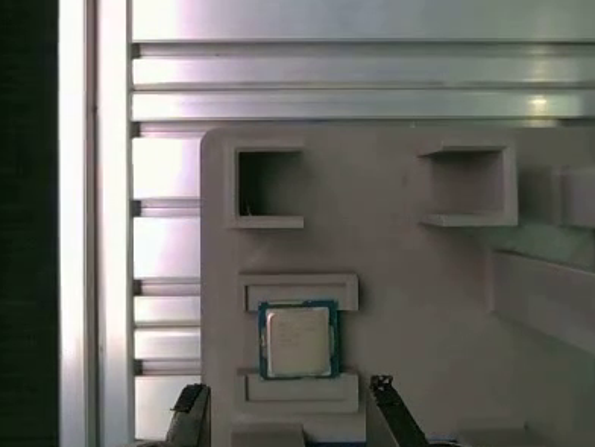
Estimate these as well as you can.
I'm about to grab the cpu seen at (298, 341). How wide is it?
3.8 cm

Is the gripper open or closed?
The gripper is open.

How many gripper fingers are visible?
Two fingers

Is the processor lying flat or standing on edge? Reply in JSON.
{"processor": "lying flat"}

